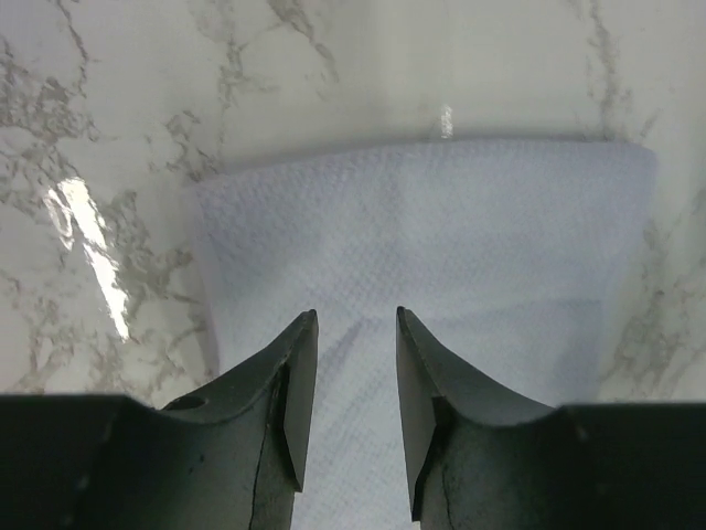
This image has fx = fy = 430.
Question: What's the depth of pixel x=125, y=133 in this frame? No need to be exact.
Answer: Roughly 0.16 meters from the viewpoint.

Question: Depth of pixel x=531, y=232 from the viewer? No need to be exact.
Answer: Depth: 0.24 meters.

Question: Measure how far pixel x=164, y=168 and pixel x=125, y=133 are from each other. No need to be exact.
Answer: The distance is about 0.02 meters.

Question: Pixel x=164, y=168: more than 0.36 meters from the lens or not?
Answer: Nope

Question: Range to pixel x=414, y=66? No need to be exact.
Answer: It's 0.19 meters away.

